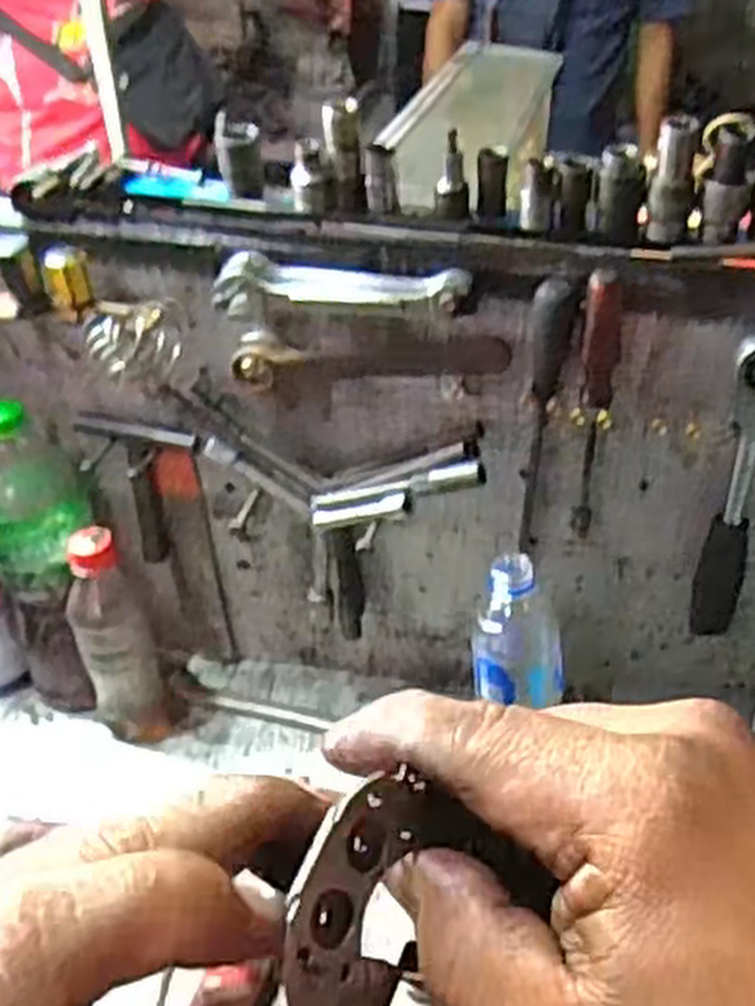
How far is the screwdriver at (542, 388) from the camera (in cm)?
69.0
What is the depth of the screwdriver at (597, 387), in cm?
67.7
